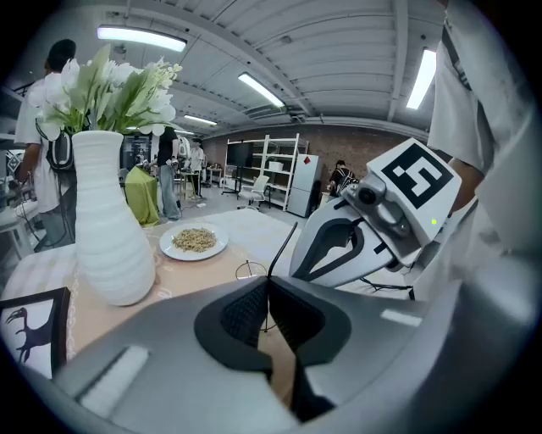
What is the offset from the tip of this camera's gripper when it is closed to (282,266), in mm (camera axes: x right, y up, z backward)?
(24, -54, -135)

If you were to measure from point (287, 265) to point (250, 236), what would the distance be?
0.443ft

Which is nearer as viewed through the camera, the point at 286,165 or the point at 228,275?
the point at 228,275

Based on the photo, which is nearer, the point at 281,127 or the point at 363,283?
the point at 363,283

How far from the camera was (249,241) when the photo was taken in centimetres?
31.6

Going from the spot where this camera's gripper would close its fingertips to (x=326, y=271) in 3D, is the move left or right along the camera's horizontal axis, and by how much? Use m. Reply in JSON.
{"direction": "right", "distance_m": 0.050}

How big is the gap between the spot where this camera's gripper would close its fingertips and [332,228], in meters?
0.080

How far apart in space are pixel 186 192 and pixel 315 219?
3.653 metres

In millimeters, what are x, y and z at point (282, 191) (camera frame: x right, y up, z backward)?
(460, 630, -3595)

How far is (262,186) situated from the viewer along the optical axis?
2.891 metres

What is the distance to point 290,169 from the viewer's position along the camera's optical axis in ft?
11.354

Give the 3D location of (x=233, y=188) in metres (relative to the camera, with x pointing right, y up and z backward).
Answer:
(-1.200, 0.919, -4.489)

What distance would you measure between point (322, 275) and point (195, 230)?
0.283 metres

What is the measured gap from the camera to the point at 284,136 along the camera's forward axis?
3.627 m

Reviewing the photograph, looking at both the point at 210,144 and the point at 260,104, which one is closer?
the point at 260,104

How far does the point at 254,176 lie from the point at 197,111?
3.089 metres

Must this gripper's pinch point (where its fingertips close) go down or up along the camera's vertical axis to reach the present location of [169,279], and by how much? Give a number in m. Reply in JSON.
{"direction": "down", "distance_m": 0.051}

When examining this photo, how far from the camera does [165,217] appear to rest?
6.026 ft

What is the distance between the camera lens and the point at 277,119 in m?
3.397

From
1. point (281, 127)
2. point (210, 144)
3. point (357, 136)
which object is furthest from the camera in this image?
point (210, 144)

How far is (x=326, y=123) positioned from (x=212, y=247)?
384.4 centimetres

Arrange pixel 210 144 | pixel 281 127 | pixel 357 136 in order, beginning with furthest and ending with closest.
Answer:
pixel 210 144 → pixel 281 127 → pixel 357 136

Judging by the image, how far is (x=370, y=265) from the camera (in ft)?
0.310

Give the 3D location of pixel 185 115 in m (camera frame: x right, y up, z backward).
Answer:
(-2.918, 3.531, -3.422)

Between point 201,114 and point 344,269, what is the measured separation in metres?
5.517

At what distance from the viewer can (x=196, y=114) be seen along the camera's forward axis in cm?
353.3

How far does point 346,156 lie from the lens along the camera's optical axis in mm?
2745
